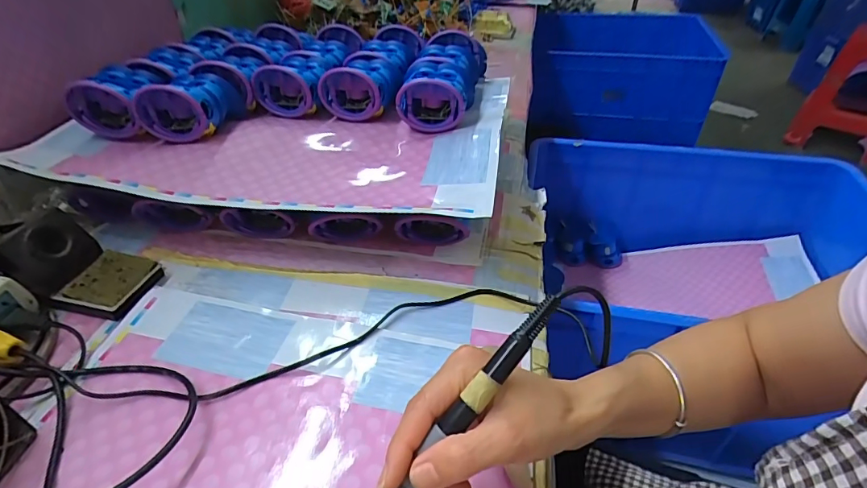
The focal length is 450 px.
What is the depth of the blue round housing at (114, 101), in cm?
55.8
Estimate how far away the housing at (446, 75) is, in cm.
62.6
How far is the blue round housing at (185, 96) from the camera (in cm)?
54.9
